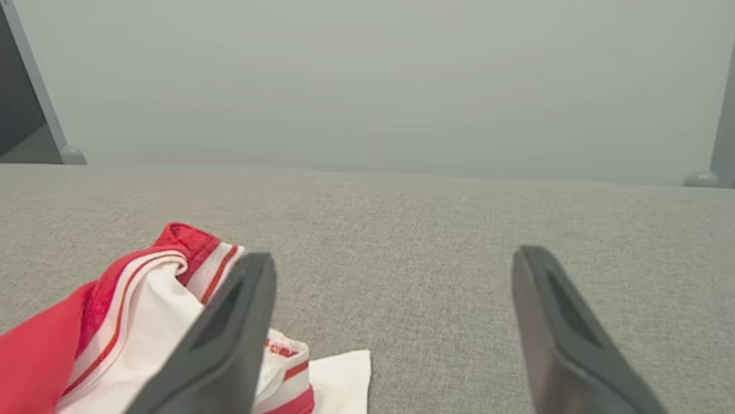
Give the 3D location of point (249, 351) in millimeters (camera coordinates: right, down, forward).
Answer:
(-18, 21, 88)

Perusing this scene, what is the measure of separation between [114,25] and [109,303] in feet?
2.257

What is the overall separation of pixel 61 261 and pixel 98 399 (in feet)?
0.667

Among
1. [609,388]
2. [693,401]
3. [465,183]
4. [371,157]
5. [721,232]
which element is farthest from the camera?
[371,157]

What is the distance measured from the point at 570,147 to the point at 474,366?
529mm

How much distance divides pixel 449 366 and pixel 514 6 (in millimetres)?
519

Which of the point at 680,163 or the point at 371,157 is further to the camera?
the point at 371,157

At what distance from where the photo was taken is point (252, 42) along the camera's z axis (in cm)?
80.2

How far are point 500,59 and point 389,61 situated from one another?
14.1 cm

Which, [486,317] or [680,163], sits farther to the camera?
[680,163]

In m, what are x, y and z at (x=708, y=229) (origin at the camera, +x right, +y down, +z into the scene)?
(0.220, 0.015, 0.374)

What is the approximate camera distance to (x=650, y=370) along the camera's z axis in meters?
0.267

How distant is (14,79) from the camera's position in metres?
1.791

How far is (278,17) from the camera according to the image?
2.530 ft

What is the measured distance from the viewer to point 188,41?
82.8 centimetres

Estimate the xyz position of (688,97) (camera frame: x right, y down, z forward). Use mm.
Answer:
(371, -126, 672)

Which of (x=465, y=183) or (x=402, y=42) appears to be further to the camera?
(x=402, y=42)

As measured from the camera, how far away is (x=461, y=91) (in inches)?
29.44

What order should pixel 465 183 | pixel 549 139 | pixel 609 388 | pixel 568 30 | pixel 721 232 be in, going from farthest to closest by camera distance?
pixel 549 139 > pixel 568 30 > pixel 465 183 > pixel 721 232 > pixel 609 388

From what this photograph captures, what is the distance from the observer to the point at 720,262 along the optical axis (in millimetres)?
338

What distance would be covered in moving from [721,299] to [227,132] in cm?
72.1

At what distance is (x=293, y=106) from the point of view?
832mm

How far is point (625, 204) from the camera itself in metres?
0.413
